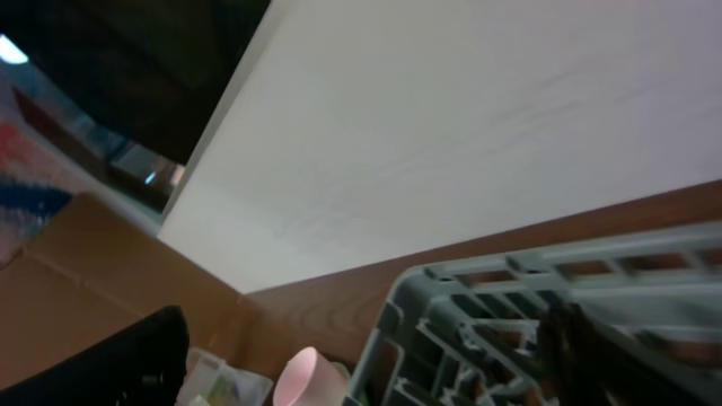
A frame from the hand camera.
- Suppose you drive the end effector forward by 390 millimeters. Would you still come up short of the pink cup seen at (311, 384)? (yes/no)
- no
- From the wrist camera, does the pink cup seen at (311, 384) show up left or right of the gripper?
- With respect to the fingers, the pink cup seen at (311, 384) is located on the left.
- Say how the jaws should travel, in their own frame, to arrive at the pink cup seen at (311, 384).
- In the end effector's own frame, reaching the pink cup seen at (311, 384) takes a move of 53 millimeters to the left, 286 millimeters down and 215 millimeters forward.
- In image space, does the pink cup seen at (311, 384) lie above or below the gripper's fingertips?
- The pink cup seen at (311, 384) appears below the gripper's fingertips in the shot.
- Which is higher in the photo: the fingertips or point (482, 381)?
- The fingertips are higher in the photo.
